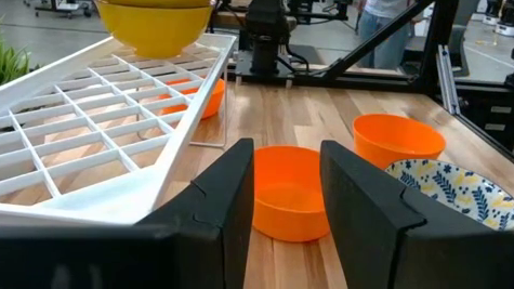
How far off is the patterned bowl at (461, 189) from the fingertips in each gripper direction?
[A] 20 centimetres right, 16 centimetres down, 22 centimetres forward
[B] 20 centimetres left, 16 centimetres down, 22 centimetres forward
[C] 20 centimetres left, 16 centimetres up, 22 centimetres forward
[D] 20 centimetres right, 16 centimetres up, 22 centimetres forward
[A] 20 centimetres right, 16 centimetres down, 22 centimetres forward

